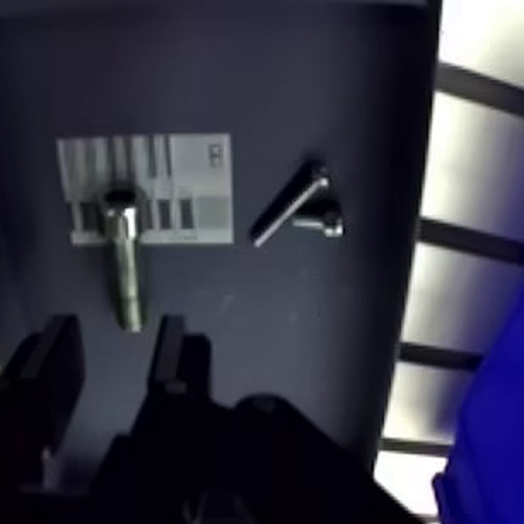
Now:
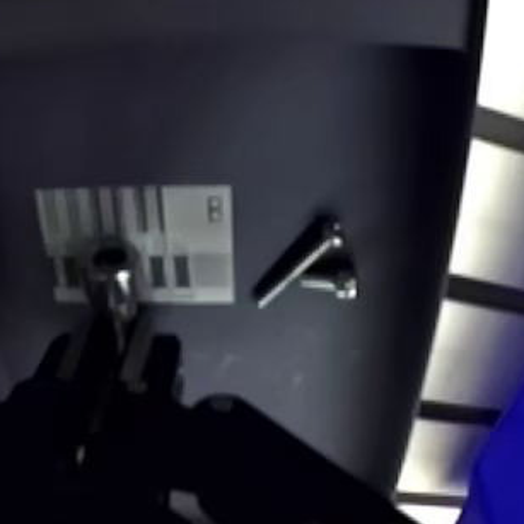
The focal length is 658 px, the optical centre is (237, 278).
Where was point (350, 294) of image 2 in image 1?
[337, 232]
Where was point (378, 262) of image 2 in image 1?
[360, 204]
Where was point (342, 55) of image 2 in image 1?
[324, 19]
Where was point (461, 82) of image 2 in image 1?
[425, 37]
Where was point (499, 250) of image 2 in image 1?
[470, 196]
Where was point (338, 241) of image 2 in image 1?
[325, 182]
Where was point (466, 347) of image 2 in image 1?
[444, 289]
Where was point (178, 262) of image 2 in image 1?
[183, 205]
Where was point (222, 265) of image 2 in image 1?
[223, 207]
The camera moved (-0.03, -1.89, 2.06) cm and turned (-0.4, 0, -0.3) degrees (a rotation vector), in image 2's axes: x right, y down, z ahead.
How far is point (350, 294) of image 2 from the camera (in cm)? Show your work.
In image 1: (337, 232)
Lens distortion: small
With the camera's turn undone = (337, 232) rotated by (0.4, 0, 0.3) degrees = (337, 228)
Shift in y = 228 − 294 = -66 px
Pixels from centre = 228 − 278 = -50 px
Depth = (focal length × move down − pixels from centre × move ahead) ÷ shift = (658 × (-1.89) − (-50) × 2.06) ÷ (-66) = (-1243.62 − (-103)) ÷ (-66) = -1140.62 ÷ (-66) = 17.3 cm
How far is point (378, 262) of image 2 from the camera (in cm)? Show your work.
In image 1: (360, 204)
Lens distortion: small
With the camera's turn undone = (360, 204) rotated by (0.4, 0, 0.3) degrees = (360, 200)
Shift in y = 200 − 262 = -62 px
Pixels from centre = 200 − 278 = -78 px
Depth = (focal length × move down − pixels from centre × move ahead) ÷ shift = (658 × (-1.89) − (-78) × 2.06) ÷ (-62) = (-1243.62 − (-160.68)) ÷ (-62) = -1082.94 ÷ (-62) = 17.5 cm
